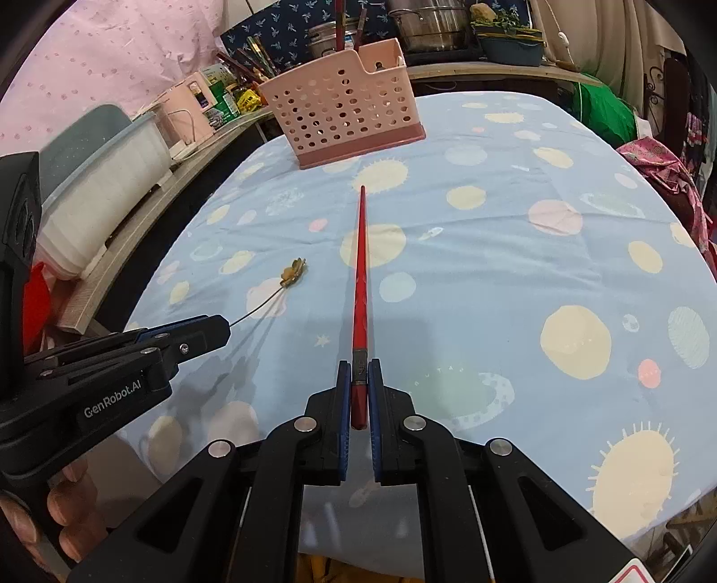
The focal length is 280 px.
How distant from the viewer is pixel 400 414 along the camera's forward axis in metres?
0.083

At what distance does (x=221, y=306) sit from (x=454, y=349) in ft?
0.665

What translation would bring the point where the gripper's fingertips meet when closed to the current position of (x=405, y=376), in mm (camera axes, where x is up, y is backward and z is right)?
(-4, -17, 24)

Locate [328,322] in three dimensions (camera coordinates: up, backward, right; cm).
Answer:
(-1.4, -18.5, -2.1)

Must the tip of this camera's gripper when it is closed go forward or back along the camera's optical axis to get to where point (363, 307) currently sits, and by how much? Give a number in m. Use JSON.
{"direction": "forward", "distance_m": 0.029}

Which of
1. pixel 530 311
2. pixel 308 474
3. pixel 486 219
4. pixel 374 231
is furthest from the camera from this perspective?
pixel 374 231

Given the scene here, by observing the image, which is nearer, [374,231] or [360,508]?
[360,508]

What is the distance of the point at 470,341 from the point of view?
0.475ft

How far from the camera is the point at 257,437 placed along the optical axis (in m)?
0.149

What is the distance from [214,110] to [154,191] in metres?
0.480

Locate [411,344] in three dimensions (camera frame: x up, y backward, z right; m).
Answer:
(-0.025, -0.156, 0.029)

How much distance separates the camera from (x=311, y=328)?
0.186 m

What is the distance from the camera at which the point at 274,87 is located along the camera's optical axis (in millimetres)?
264

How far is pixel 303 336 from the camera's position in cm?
18.4

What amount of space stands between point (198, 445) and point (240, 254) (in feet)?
0.649

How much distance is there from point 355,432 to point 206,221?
15.60 inches

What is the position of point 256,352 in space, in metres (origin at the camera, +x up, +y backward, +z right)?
(-0.037, -0.189, -0.075)

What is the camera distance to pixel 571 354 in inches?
4.63

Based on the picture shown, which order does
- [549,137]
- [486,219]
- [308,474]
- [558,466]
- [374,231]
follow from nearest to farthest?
[308,474] < [558,466] < [486,219] < [374,231] < [549,137]

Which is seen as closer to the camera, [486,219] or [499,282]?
[499,282]

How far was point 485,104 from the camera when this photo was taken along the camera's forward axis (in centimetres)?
35.9

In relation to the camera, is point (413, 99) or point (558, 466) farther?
point (413, 99)

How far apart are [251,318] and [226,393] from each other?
0.064m

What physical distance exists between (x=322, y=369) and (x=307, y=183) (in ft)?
0.836

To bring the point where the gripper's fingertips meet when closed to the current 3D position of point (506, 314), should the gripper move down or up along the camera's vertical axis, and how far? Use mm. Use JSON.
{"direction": "up", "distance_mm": 29}

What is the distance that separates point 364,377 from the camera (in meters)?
0.121

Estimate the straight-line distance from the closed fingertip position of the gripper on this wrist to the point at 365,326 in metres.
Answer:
0.031
